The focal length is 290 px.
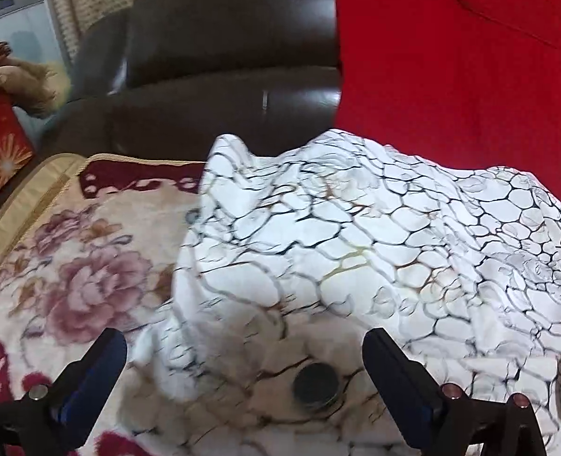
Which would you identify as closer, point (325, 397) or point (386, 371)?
point (386, 371)

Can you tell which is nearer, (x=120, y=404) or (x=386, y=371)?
(x=386, y=371)

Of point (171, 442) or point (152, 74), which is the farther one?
point (152, 74)

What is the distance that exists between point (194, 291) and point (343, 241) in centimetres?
10.9

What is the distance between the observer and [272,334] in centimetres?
15.6

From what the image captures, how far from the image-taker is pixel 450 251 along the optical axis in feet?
0.638

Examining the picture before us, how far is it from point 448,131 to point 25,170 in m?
0.706

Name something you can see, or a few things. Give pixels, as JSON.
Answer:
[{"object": "red cloth", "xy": [469, 66]}, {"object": "floral blanket", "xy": [65, 263]}]

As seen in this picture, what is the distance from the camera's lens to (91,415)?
0.196 ft

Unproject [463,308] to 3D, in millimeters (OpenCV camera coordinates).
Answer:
(122, 49, 157)

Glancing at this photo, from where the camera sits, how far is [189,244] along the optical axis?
219mm

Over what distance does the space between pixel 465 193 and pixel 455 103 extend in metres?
0.145

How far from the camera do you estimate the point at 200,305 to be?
6.80 inches

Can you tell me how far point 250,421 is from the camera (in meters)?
0.122

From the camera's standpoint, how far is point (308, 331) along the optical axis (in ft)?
0.506

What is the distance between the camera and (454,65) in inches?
11.69

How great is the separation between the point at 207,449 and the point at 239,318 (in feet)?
0.266

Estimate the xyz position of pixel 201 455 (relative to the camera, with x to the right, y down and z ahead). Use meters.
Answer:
(-0.039, 0.124, 0.117)
